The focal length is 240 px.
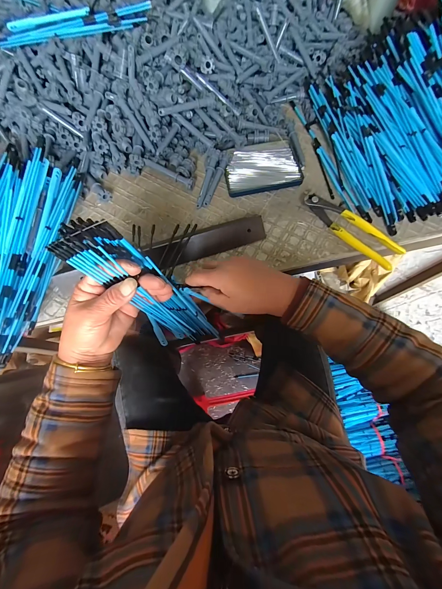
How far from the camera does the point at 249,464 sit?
9.30 inches

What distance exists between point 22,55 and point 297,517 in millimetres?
730

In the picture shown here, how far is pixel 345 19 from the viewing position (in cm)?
47.7

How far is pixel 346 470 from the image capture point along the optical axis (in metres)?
0.206

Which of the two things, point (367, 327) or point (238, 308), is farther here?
point (238, 308)

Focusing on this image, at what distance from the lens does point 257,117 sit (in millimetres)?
445

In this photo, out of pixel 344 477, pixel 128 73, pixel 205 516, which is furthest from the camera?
pixel 128 73

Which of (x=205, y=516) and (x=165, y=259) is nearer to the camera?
(x=205, y=516)

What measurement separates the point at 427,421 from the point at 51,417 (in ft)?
1.186

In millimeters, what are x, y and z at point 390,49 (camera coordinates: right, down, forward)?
(274, -397, 396)

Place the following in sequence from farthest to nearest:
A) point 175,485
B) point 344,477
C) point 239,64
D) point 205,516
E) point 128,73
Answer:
point 239,64, point 128,73, point 175,485, point 344,477, point 205,516

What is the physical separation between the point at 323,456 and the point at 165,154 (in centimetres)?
48.7

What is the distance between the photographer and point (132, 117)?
1.330ft

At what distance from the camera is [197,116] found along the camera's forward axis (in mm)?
424

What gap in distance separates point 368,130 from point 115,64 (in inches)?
17.03

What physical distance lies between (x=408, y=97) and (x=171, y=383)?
65.2cm

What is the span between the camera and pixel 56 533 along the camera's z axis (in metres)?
0.224

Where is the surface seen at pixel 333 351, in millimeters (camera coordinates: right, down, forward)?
(124, 62, 270)

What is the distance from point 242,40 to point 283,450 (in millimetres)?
652

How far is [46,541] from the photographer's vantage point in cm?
21.7

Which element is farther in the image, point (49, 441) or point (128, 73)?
point (128, 73)

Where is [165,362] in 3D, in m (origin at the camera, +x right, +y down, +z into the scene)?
(-0.123, 0.149, 0.539)

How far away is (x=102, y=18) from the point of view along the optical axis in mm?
394
